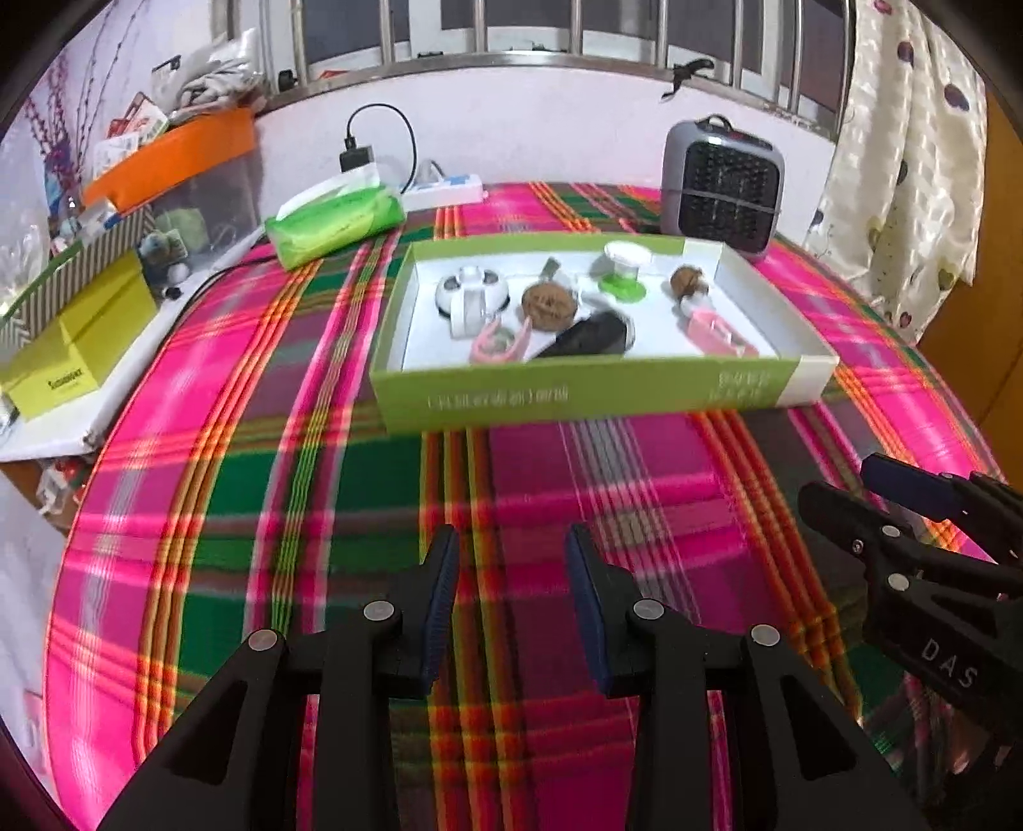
1. What distance is there between the white round gadget at column 470, row 298 and the brown walnut at column 548, row 307? Tell me briefly.
Around 0.043 m.
2. camera to the pink clip distance pls
Answer in a sentence.
The pink clip sits about 0.204 m away.
3. Does the brown walnut measure less than 0.06 m from side to side? Answer yes or no.
Yes
4. I want to know how far the plaid tablecloth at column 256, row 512 is from the camera. Answer in a sentence.
The plaid tablecloth sits about 0.148 m away.
